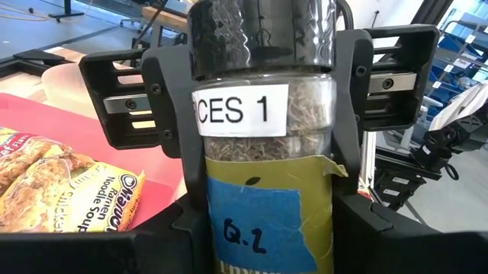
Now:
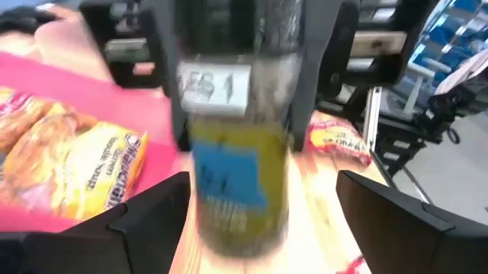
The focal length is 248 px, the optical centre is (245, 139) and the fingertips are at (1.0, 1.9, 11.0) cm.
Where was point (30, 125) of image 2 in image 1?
[26, 166]
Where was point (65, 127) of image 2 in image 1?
[61, 169]
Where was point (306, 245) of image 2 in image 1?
out of view
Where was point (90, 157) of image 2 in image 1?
[83, 200]
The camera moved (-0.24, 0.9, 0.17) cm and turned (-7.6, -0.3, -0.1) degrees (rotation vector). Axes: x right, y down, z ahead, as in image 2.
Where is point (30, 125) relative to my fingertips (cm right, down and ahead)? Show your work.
Same point in image 1: (26, 166)
Lens distortion: small
With the camera's turn undone = (26, 166) rotated by (7.6, 0.3, 0.1) degrees = (29, 133)
Disparity in y = 133 - 125 = 8 px, too small to triangulate
Depth ≈ 23.6 cm
Right of the camera ≈ -20.8 cm
Down from the camera ≈ -1.4 cm
From the fingertips = (right, down, depth) - fingertips = (-20.8, -1.4, 23.6) - (1.0, 1.9, 11.0) = (-21.8, -3.3, 12.6) cm
Between the fingers? no
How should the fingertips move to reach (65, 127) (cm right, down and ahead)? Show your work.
Same point in image 1: (61, 169)
Lens distortion: small
With the camera's turn undone = (61, 169) rotated by (7.6, 0.3, 0.1) degrees = (64, 136)
Disparity in y = 136 - 127 = 9 px, too small to triangulate
Depth ≈ 24.8 cm
Right of the camera ≈ -18.2 cm
Down from the camera ≈ -1.2 cm
From the fingertips = (right, down, depth) - fingertips = (-18.2, -1.2, 24.8) - (1.0, 1.9, 11.0) = (-19.2, -3.1, 13.8) cm
Between the fingers? no
